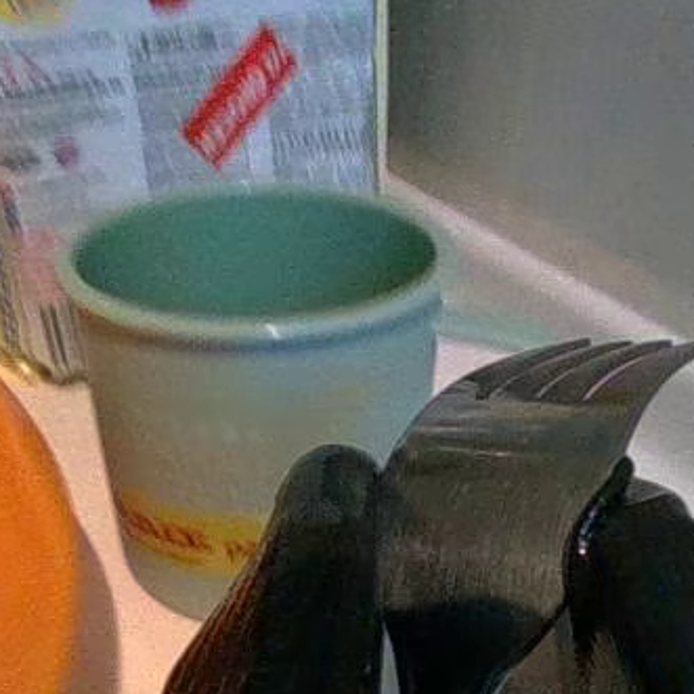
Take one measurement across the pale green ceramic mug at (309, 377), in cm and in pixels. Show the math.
Real size ≈ 7.1 cm
Opposite edges: (98, 426), (435, 349)
Size in the image = √((435 − 98)² + (426 − 349)²) = 346 px
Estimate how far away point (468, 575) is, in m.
0.086
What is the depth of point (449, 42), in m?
0.311
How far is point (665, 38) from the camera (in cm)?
23.1
